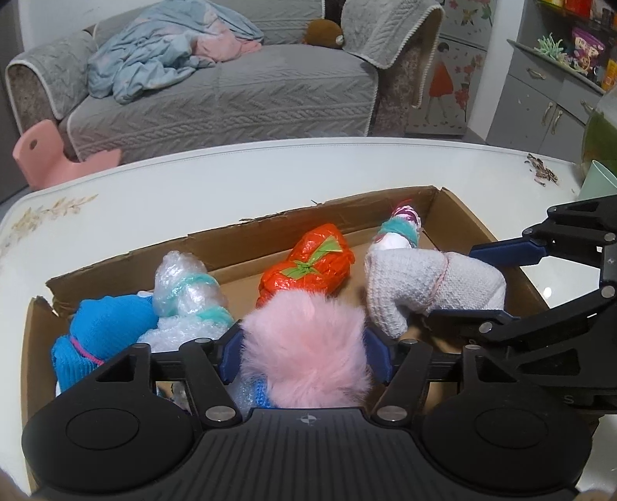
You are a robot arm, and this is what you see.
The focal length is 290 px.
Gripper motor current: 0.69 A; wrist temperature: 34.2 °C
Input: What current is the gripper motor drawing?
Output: The gripper motor is drawing 0.69 A.
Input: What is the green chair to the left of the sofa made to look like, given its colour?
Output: The chair there is pink, not green.
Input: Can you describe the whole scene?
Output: A black gripper holds a fluffy pink item over an open box of wrapped bundles, while another gripper at the right is by a whitish cloth bundle. The box sits on a pale table in a home. Behind it are a sofa with a crumpled blanket, a small pink chair and grey cabinets.
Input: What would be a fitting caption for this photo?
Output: Black robot grippers reach into an open cardboard box of colourful wrapped bundles.
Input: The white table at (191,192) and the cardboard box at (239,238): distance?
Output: 5.1 inches
